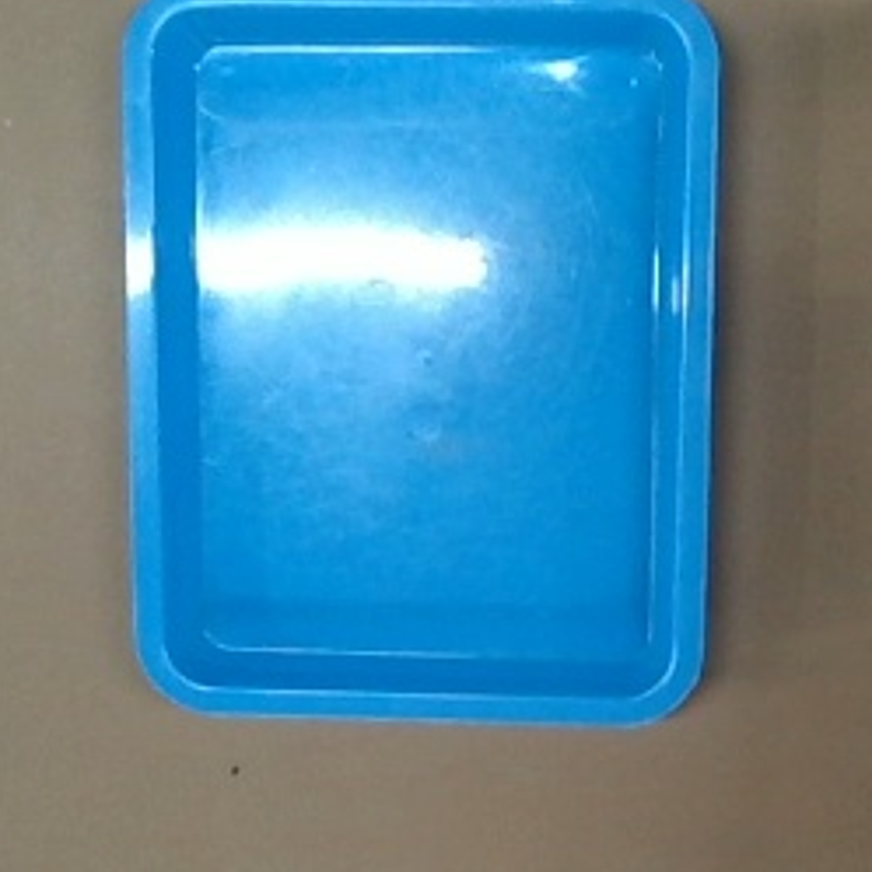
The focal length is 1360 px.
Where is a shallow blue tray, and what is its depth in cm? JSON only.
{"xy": [425, 201], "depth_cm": 62.7}
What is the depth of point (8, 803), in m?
0.67
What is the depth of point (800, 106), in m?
0.62
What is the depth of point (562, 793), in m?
0.66
